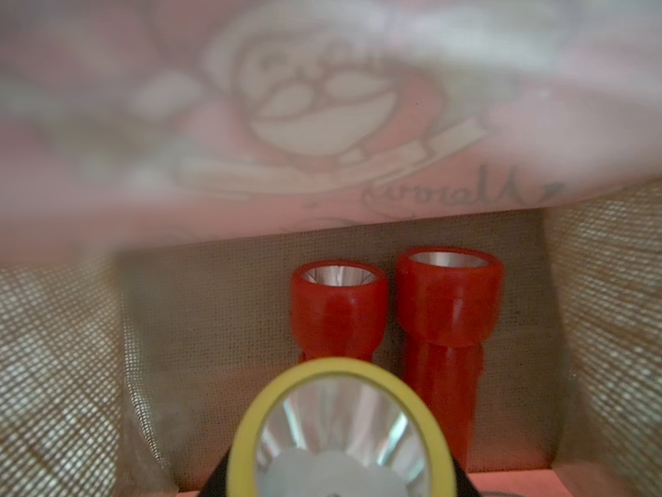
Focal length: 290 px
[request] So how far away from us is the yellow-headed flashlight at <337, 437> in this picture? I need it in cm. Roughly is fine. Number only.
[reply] 7
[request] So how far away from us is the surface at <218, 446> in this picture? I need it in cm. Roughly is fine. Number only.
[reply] 17
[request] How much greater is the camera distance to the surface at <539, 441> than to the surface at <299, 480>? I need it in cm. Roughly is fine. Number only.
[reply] 10
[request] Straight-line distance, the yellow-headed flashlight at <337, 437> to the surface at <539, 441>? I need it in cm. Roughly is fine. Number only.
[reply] 15
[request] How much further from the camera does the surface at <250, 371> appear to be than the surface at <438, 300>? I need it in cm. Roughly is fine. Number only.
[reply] 4
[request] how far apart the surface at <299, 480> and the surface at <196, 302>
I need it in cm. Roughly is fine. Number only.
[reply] 12
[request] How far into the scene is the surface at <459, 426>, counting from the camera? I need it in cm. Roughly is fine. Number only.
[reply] 14
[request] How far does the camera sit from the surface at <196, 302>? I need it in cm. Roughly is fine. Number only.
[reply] 16
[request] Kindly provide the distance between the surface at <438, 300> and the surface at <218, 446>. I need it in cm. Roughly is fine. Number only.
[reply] 15
